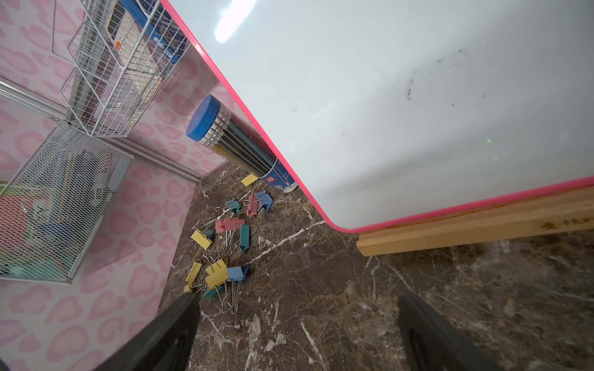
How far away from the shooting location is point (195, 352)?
1.410ft

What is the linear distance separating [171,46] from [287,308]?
1.343 feet

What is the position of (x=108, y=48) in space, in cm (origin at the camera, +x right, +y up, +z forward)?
(-36.8, 25.4, 40.9)

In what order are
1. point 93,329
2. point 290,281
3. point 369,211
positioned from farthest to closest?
1. point 93,329
2. point 290,281
3. point 369,211

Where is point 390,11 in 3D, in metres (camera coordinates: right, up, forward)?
(0.055, 0.093, 0.118)

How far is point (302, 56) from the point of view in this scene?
0.14 meters

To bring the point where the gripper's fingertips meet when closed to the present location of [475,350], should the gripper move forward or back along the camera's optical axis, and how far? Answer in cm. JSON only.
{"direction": "back", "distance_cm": 3.3}

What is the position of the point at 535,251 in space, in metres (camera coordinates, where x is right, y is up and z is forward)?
(0.202, -0.051, 0.174)

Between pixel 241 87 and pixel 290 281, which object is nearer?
pixel 241 87

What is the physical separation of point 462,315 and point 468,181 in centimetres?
11.8

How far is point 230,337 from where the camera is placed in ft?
1.24

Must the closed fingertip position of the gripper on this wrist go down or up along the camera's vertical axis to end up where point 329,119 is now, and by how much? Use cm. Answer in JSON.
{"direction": "up", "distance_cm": 10.0}

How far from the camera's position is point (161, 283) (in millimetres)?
701

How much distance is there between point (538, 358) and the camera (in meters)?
0.15

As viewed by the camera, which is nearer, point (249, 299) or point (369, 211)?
point (369, 211)

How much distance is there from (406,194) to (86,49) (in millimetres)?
634

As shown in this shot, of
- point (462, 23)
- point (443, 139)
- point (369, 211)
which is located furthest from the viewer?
point (369, 211)

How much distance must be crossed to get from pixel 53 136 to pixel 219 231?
19.24 inches

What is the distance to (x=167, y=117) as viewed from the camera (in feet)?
2.04

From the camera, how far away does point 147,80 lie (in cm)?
36.6

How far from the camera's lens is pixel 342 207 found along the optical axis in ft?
0.72

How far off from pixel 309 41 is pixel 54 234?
704 mm

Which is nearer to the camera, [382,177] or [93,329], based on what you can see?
[382,177]

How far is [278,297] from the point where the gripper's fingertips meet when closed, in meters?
0.27

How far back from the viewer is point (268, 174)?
0.37 metres

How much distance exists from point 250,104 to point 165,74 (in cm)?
27.0

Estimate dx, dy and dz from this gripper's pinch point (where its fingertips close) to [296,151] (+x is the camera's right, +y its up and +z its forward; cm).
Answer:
(0.1, 8.1, 9.9)
